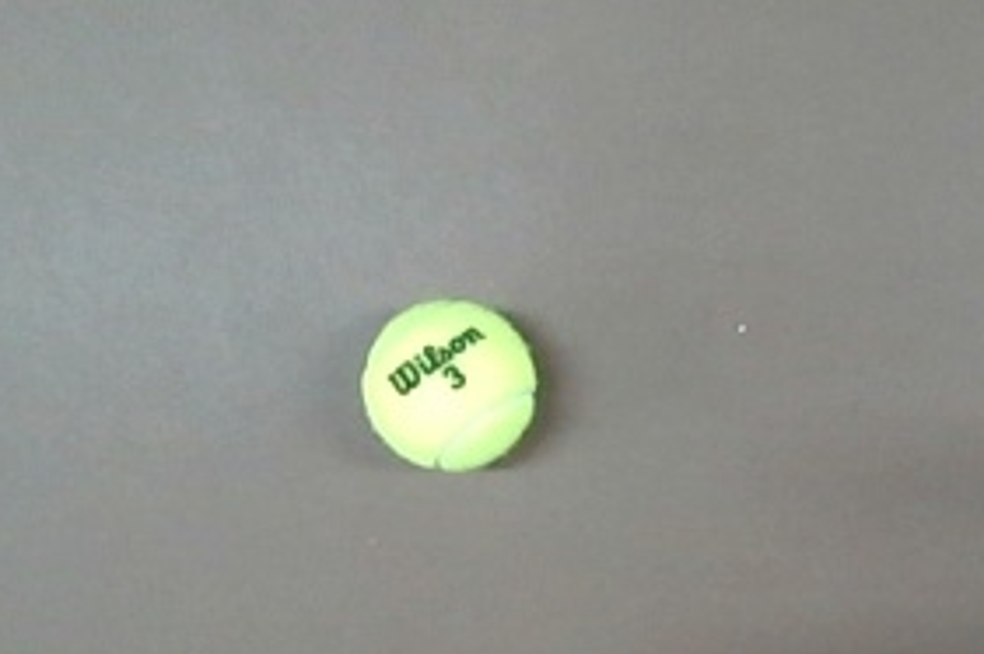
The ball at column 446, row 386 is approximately seven centimetres in width.
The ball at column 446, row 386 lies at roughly fifty-two centimetres from the camera.
